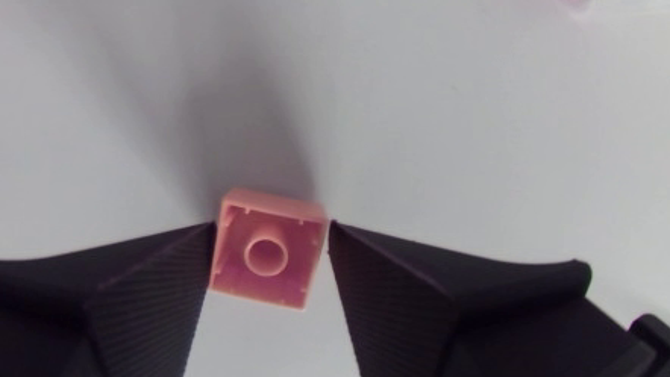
The orange duplo brick at (266, 253) — depth, in centimeters?
Answer:
11.9 centimeters.
Please compute the straight-line distance between the orange duplo brick at (266, 253) and the surface at (120, 123). I need it in centimeters.
Answer:
7.3 centimeters or so.
Give the depth of the surface at (120, 123) relative to the camera. I need it in centimeters.
Answer:
Close to 10.9 centimeters.
Length of the straight line joining the surface at (373, 35) and the surface at (508, 64), in centimeters?
Answer:
Roughly 5.7 centimeters in a straight line.
Quick one: depth of the surface at (114, 211), in centimeters?
Answer:
Somewhere near 11.5 centimeters.
what depth is the surface at (493, 53) at
I need it in centimeters.
Answer:
Maybe 11.8 centimeters.
Find how much deeper the surface at (538, 167) is than the surface at (120, 14) in this image. I need it in centimeters.
Answer:
Something like 2.8 centimeters.
Along the viewing direction, how far away is the surface at (508, 64), in centimeters?
Answer:
It's 11.9 centimeters away.
